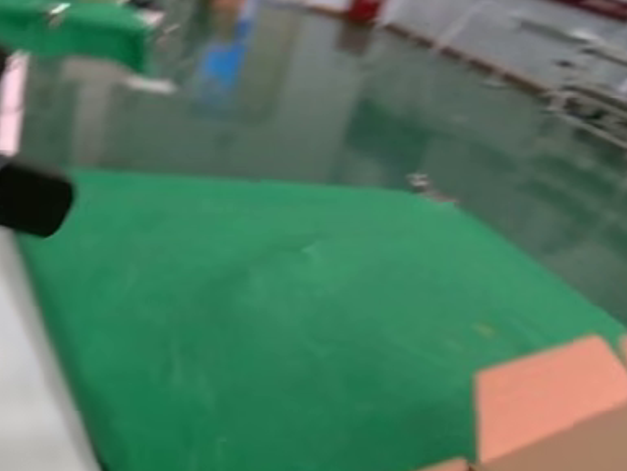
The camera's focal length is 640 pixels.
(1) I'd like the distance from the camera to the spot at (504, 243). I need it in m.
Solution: 0.83 m
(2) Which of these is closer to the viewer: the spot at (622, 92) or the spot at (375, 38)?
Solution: The spot at (622, 92)
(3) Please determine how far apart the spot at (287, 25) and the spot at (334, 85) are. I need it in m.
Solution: 1.47 m
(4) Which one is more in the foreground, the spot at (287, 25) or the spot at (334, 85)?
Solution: The spot at (334, 85)
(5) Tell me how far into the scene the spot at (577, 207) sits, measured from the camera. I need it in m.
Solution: 3.91 m
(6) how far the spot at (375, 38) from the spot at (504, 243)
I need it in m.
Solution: 6.17 m
